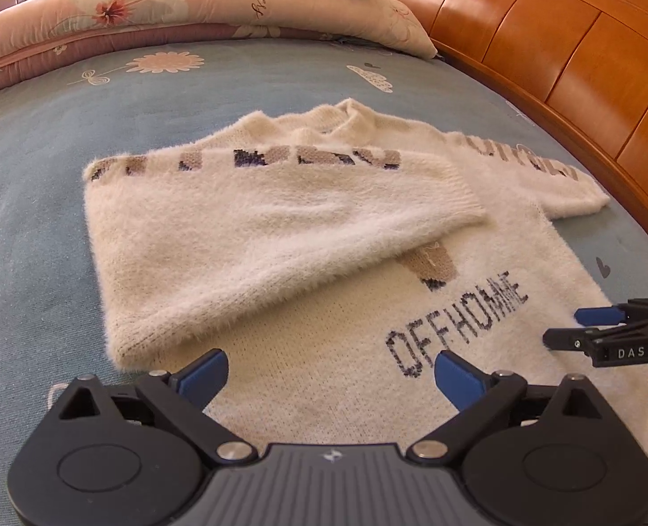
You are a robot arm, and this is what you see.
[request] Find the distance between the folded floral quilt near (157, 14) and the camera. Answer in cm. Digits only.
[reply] 47.7
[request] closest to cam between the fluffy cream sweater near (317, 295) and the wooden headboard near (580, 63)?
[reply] fluffy cream sweater
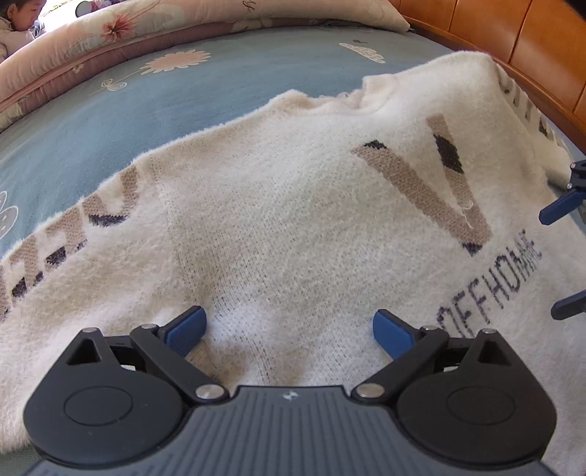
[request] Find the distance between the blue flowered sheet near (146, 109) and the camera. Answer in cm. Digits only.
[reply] 29.8
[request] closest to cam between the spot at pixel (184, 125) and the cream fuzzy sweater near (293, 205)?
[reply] cream fuzzy sweater near (293, 205)
